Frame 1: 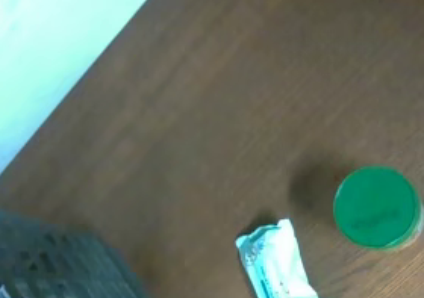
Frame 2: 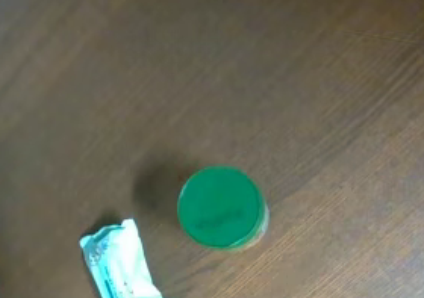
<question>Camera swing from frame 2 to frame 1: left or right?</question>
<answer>Left.</answer>
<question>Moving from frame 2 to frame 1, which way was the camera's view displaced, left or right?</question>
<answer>Left.</answer>
